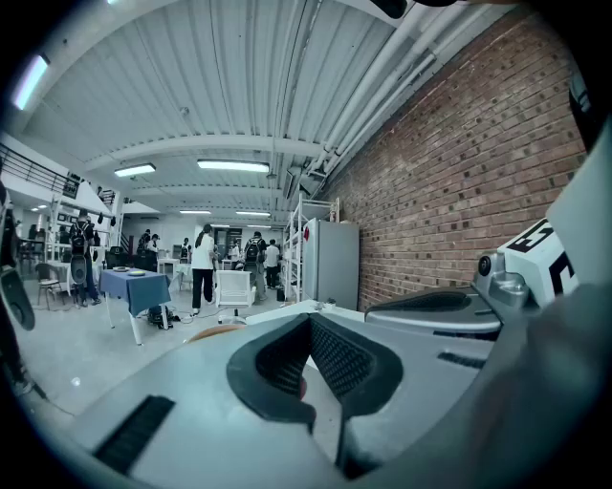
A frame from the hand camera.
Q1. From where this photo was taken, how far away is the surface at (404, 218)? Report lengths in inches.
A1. About 43.6in.

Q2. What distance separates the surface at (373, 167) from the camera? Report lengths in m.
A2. The surface at (373, 167) sits about 1.486m away.

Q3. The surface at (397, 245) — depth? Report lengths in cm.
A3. 117.4cm or so.

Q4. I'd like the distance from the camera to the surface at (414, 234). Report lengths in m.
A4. About 1.004m from the camera.

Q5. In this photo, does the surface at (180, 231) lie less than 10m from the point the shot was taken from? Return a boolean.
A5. true

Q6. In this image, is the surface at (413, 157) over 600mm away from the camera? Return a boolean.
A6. true

